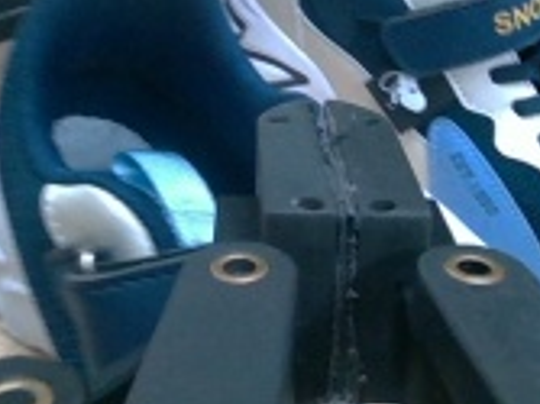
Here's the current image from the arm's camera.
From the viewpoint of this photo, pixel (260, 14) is 28.0cm away.
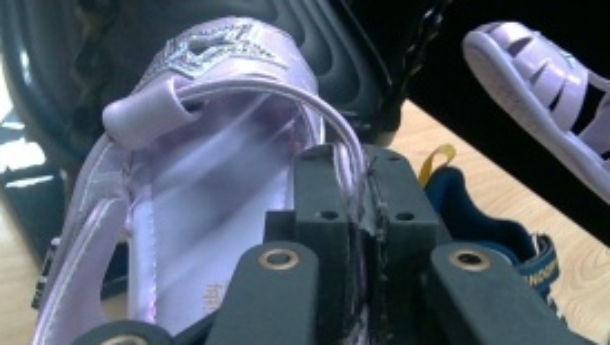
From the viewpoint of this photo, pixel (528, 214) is 56.0cm away.
